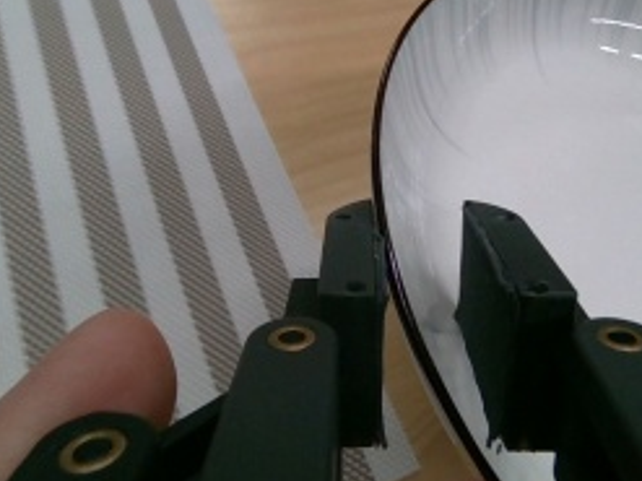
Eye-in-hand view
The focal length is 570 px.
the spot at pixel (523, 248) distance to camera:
3.2 inches.
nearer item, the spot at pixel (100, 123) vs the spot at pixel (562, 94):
The spot at pixel (562, 94).
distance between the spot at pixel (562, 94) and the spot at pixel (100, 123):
6.2 inches.
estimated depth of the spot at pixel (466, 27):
5.7 inches.
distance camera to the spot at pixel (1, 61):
8.4 inches.
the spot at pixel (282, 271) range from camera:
7.6 inches.
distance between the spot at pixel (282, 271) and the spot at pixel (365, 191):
1.9 inches.
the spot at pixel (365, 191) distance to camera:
8.6 inches.
